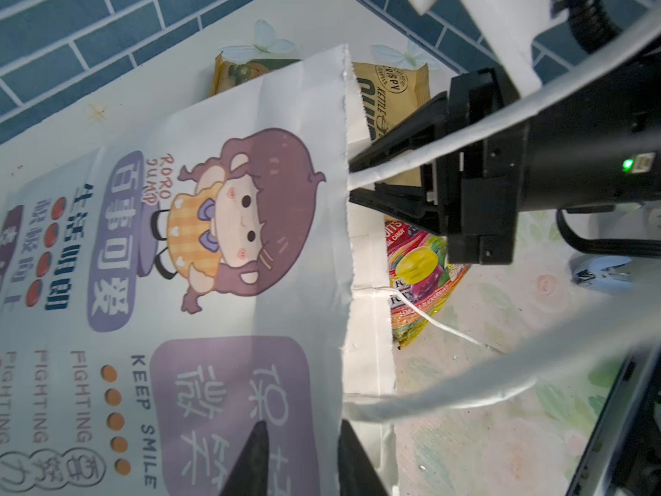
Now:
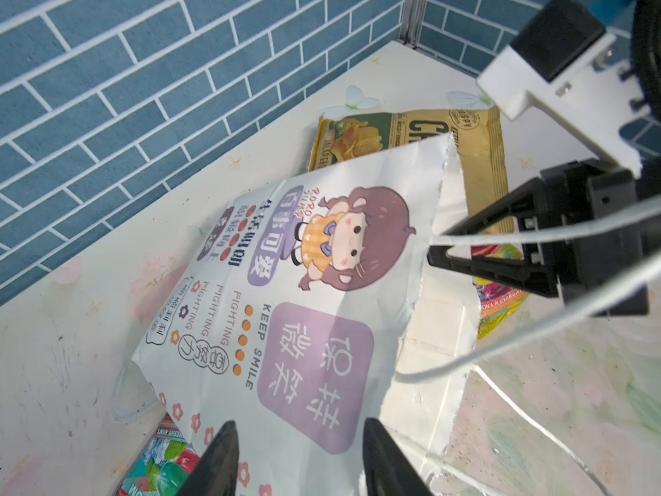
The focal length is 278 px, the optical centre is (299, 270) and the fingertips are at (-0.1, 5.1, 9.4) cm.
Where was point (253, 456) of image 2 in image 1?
out of view
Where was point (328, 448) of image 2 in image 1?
out of view
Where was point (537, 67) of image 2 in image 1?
out of view
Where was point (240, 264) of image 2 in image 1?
[69, 304]
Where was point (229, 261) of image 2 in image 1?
[47, 304]
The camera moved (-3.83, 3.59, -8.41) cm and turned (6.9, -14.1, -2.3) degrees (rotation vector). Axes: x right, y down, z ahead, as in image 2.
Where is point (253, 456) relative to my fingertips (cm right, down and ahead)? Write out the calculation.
Same point in image 1: out of view, so can't triangulate
Depth ≈ 17.1 cm
Right of the camera ≈ -2.7 cm
Down from the camera ≈ 10.6 cm
From the fingertips = (right, down, depth) - fingertips = (-2.7, 10.6, 17.1) - (-0.1, 5.1, 9.4) = (-2.6, 5.5, 7.7) cm
If I closed now, would that point be between the fingertips? no
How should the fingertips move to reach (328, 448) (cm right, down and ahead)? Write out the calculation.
Same point in image 1: out of view, so can't triangulate
Depth ≈ 14.3 cm
Right of the camera ≈ 1.5 cm
Down from the camera ≈ 8.5 cm
From the fingertips = (right, down, depth) - fingertips = (1.5, 8.5, 14.3) - (-0.1, 5.1, 9.4) = (1.6, 3.4, 4.9) cm
If I closed now, would that point be between the fingertips? no
